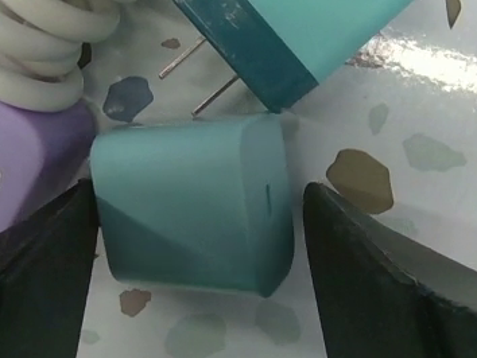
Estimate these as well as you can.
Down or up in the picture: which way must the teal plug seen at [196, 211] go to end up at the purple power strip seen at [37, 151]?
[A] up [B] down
[A] up
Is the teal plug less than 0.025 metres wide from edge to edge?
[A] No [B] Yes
[A] No
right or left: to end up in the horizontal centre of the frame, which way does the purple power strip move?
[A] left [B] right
[B] right
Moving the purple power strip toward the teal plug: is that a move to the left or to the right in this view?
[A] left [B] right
[B] right
